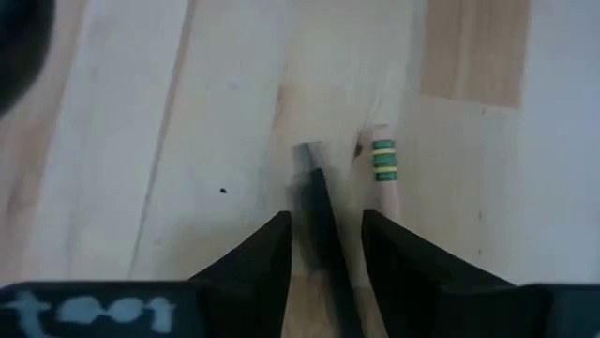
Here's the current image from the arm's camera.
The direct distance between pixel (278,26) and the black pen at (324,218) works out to eight centimetres.
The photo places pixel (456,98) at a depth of eleven centimetres.
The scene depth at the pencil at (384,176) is eleven centimetres.
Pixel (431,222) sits eleven centimetres from the camera.
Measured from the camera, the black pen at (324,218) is eleven centimetres away.
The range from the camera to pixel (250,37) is twelve centimetres.
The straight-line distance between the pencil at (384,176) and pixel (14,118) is fifteen centimetres.
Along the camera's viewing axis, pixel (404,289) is seven centimetres out.
